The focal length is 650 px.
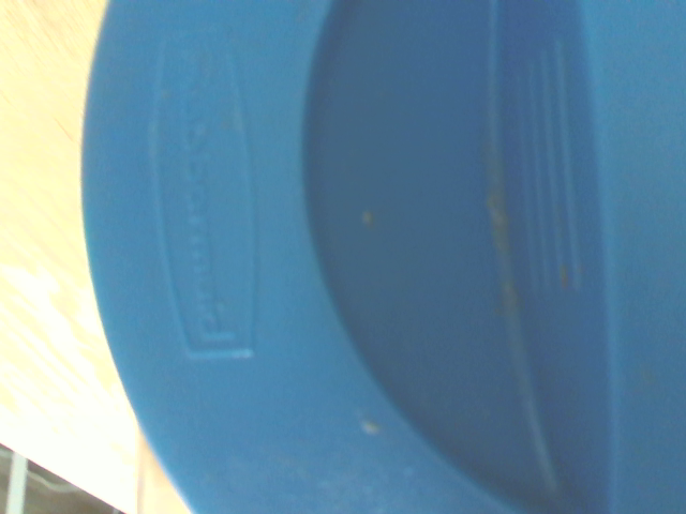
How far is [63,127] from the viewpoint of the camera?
316 mm

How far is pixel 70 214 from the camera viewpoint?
0.356 metres

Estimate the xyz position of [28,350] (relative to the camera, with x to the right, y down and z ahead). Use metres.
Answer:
(-0.210, 0.067, 0.437)

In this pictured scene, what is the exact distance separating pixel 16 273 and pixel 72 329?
0.063m

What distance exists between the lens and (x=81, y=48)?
29.0 centimetres

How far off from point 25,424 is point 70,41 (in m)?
0.337

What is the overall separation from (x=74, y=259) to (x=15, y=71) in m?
0.125

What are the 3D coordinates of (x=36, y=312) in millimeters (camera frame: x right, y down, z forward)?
(-192, 38, 409)

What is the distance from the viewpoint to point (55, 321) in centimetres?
42.0

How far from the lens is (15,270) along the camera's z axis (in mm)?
379

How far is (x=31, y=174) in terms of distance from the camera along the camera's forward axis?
332mm

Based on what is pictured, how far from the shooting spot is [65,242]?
0.370 meters

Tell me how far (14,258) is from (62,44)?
14.3 cm

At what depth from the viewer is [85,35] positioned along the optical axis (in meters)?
0.286

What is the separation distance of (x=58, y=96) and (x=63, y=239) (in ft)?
0.310

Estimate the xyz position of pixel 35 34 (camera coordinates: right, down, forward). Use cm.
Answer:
(-13.2, -9.2, 28.0)

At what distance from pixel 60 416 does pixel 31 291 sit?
0.152m

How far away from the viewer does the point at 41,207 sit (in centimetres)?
34.9
